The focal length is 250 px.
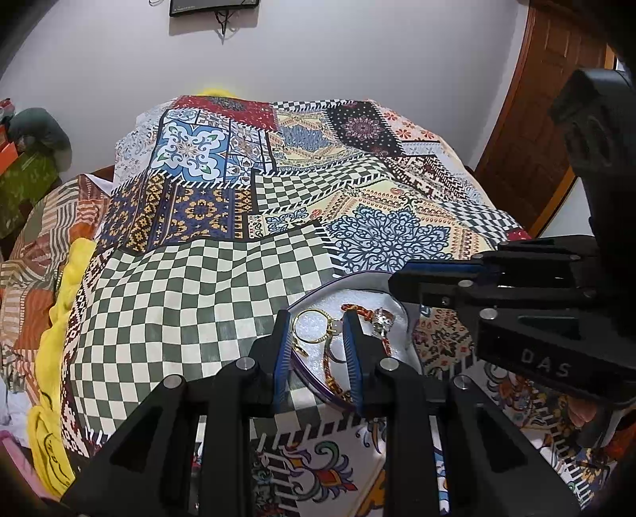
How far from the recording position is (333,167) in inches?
15.41

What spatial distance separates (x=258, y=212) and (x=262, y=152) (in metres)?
0.170

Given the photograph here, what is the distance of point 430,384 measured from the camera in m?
0.068

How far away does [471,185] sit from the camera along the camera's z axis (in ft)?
1.533

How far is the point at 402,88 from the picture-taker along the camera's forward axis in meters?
1.184

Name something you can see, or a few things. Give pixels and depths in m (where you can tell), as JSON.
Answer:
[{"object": "patchwork bedspread", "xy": [207, 294], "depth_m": 0.186}, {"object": "gold hoop earring", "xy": [313, 311]}, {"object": "clear zip bag", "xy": [358, 288]}, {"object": "small silvery-pink ornament", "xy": [382, 318], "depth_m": 0.161}, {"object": "wooden door", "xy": [537, 119]}]

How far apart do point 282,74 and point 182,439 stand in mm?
1341

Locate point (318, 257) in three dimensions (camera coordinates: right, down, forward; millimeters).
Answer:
(0, 1, 214)

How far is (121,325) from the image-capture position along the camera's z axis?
0.141 meters

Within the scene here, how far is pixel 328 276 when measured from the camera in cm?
20.5

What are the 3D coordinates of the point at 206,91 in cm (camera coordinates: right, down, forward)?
(-55.0, -80.5, 90.4)

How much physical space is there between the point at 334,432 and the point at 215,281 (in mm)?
155

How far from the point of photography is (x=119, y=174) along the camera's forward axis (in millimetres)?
296

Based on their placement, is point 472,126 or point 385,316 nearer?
point 385,316

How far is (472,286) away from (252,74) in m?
1.285

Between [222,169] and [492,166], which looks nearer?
[222,169]

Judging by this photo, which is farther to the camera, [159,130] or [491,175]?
[491,175]

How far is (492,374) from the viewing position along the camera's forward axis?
0.126 m
